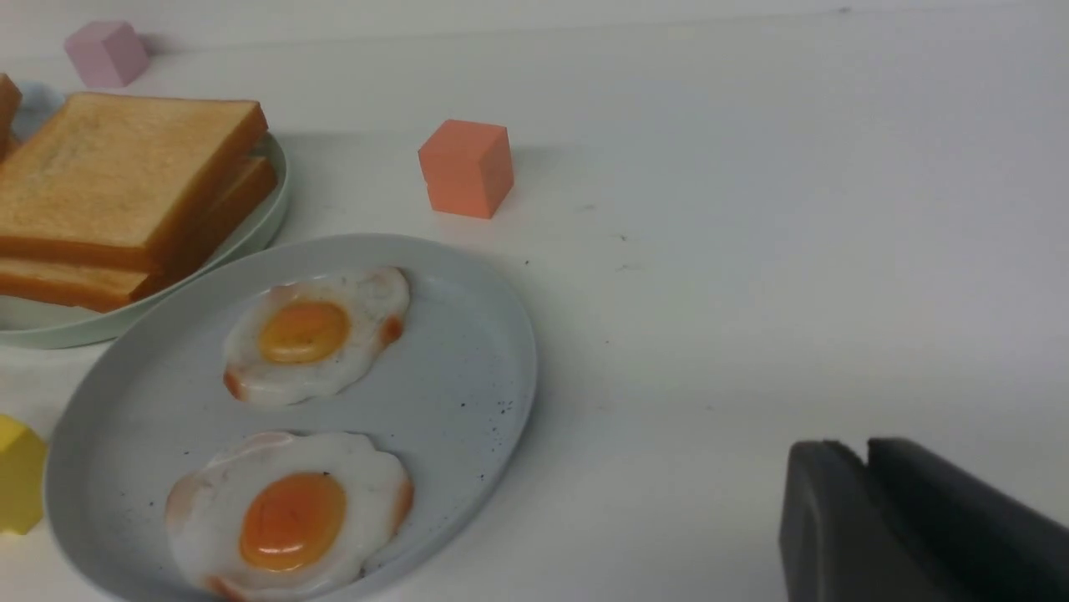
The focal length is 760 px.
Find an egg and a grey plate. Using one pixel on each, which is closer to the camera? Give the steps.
Egg: at (295, 504), depth: about 25.6 cm
Grey plate: at (439, 400), depth: about 30.1 cm
Compare the depths: 25.6 < 30.1
Closer: egg
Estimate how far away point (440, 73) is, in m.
0.513
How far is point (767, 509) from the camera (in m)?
0.254
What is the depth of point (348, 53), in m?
0.551
